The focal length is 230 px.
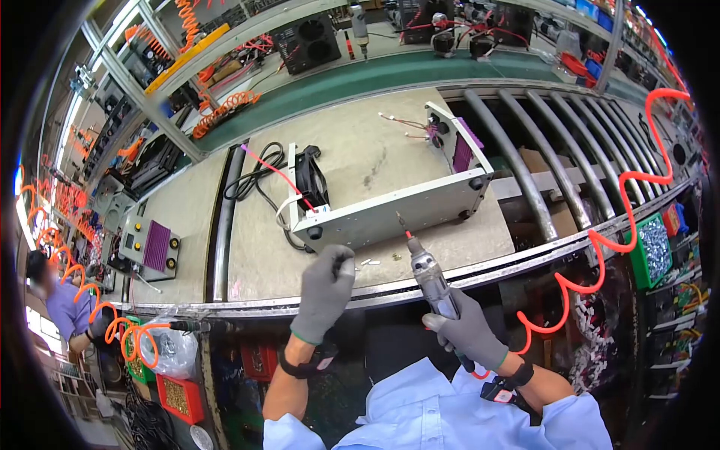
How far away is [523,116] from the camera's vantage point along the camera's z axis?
0.581 m

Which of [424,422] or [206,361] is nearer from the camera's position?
[424,422]

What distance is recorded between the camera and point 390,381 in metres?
0.462

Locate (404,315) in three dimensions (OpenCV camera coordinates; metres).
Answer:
(0.093, 0.212, 0.535)

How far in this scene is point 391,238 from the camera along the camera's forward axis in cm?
49.1

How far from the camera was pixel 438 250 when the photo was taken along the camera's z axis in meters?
0.454

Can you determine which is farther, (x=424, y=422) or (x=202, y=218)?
(x=202, y=218)

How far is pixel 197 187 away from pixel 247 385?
2.687 feet

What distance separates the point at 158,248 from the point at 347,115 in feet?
2.478

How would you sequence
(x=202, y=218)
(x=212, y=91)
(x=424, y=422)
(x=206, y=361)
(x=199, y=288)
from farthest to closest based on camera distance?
(x=212, y=91)
(x=202, y=218)
(x=199, y=288)
(x=206, y=361)
(x=424, y=422)

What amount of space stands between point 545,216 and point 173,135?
4.454 ft

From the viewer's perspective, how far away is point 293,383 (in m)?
0.300

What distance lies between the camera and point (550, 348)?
0.772m

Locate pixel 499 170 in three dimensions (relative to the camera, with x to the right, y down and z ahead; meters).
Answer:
(0.742, -0.331, 1.098)

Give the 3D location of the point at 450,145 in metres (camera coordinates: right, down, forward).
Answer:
(0.186, -0.188, 0.465)

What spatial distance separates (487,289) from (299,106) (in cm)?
93.1

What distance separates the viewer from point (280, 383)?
29.3 centimetres

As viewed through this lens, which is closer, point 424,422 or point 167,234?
point 424,422

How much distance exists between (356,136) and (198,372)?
32.08 inches

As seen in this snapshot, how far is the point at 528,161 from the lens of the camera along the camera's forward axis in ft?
3.058

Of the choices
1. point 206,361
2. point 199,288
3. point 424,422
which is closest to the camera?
point 424,422

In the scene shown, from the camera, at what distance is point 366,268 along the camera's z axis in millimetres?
469

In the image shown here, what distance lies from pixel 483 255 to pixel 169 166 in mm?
1351
